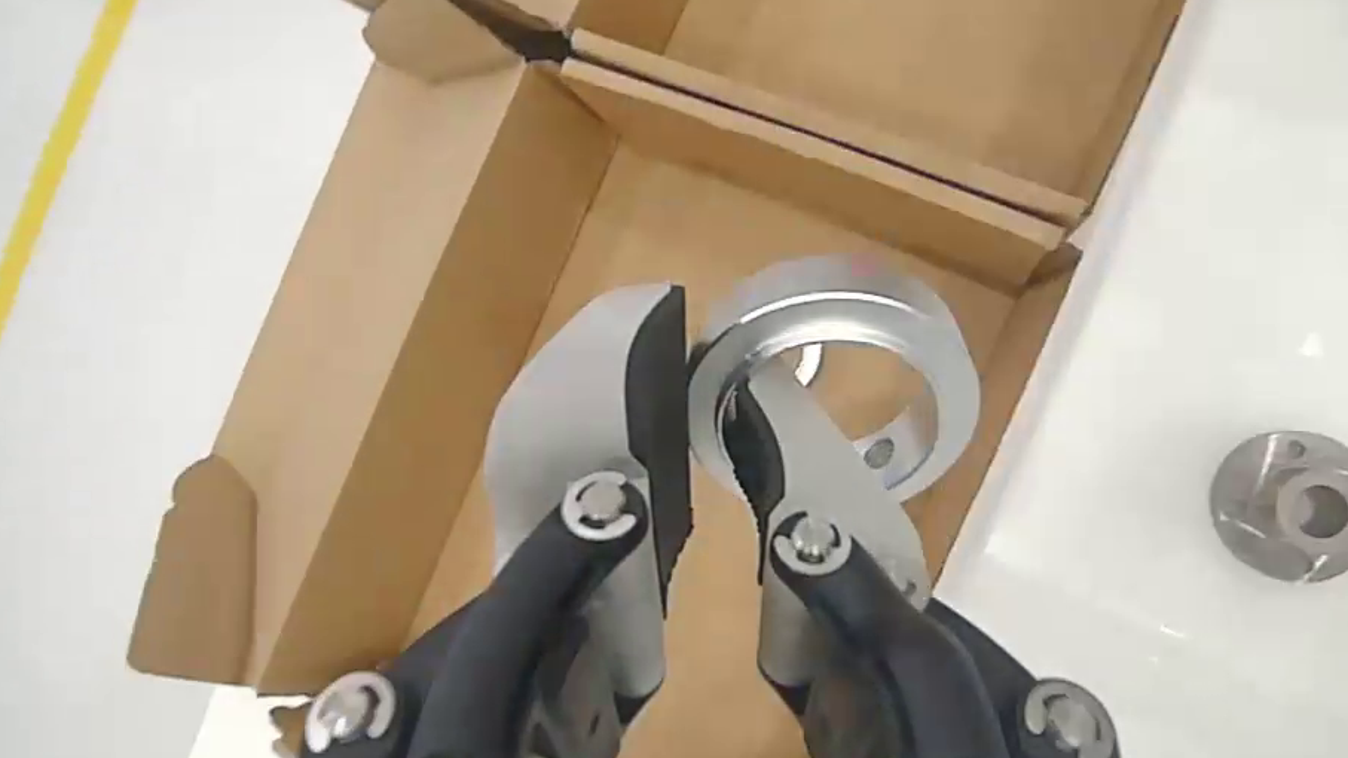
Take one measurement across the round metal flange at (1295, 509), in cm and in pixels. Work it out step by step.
Real size: about 5.5 cm
Edge pixels: (1295, 431), (1295, 581)
Apparent size = 581 - 431 = 150 px
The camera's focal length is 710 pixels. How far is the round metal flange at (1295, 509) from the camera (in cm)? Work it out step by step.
Distance = focal length * real size / apparent size = 710 * 5.5 / 150 = 26.0 cm
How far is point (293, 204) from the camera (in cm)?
127.6
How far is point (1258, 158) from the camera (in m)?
0.28
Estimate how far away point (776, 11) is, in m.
0.34
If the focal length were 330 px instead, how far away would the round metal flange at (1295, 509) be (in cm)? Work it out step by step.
Distance = focal length * real size / apparent size = 330 * 5.5 / 150 = 12.1 cm
